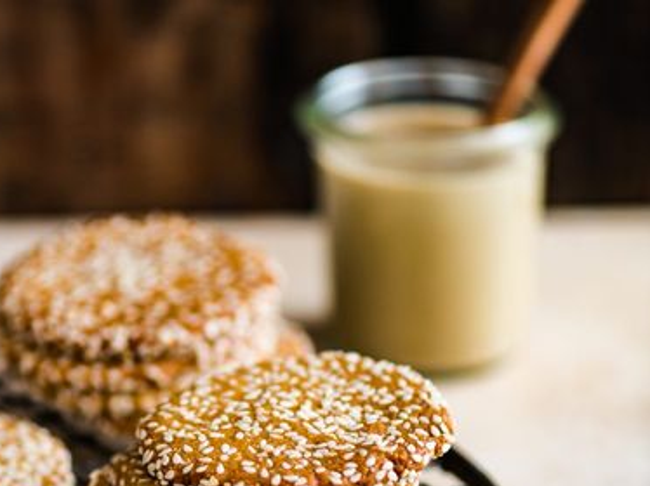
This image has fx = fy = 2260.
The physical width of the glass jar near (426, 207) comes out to 5.7 centimetres.
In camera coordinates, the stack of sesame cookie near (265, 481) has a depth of 46.1 centimetres.
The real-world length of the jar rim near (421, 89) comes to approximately 7.1 centimetres.
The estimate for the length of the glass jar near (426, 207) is 8.3 centimetres.
